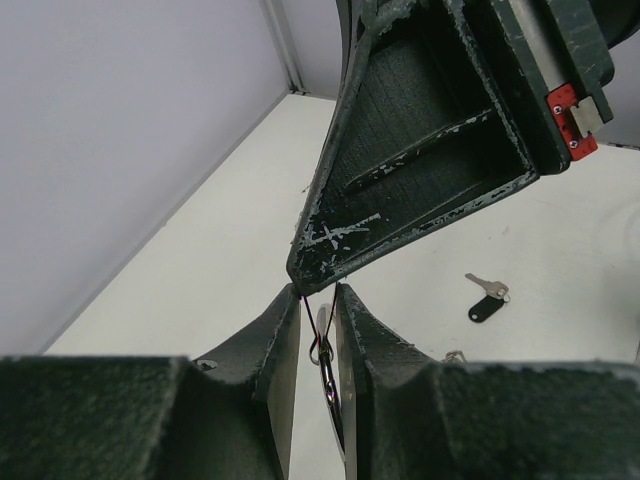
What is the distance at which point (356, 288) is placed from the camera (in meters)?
0.535

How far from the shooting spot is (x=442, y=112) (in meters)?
0.122

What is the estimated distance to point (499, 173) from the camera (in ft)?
0.401

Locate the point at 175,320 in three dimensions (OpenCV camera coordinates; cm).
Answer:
(-21.6, 11.4, 58.1)

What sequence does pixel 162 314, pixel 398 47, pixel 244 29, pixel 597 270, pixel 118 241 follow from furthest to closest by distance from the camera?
pixel 244 29 > pixel 118 241 > pixel 162 314 > pixel 597 270 > pixel 398 47

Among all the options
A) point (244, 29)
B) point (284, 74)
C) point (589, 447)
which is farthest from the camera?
point (284, 74)

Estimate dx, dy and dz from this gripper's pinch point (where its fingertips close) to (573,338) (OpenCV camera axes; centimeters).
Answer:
(27.9, 8.6, 27.8)

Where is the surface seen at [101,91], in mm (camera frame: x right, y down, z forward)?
(-333, -232, 589)

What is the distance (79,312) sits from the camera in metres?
0.648

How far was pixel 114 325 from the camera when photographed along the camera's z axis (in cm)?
60.6

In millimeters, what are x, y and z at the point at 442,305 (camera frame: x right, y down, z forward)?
(153, 77, 489)

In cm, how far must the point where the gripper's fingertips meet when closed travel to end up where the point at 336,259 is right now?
2.6

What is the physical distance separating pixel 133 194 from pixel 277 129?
0.306 metres

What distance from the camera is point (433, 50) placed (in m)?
0.120

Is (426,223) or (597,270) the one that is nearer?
(426,223)

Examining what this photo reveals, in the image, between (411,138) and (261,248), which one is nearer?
(411,138)

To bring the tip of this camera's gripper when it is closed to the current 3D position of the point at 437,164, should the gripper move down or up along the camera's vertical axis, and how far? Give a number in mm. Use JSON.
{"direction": "up", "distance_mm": 43}

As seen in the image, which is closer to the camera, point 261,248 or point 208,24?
point 261,248

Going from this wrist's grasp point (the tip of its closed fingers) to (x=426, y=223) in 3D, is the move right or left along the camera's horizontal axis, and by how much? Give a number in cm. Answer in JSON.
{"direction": "right", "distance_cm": 3.3}

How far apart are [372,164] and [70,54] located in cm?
60.7

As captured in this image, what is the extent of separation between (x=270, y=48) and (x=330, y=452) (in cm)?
77.3

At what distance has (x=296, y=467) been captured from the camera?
423mm

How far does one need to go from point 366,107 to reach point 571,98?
0.184 ft

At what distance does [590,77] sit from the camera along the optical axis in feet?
0.334

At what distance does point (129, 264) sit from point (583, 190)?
0.719m

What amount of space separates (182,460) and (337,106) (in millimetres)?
111

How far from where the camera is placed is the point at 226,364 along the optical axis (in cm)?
7.4
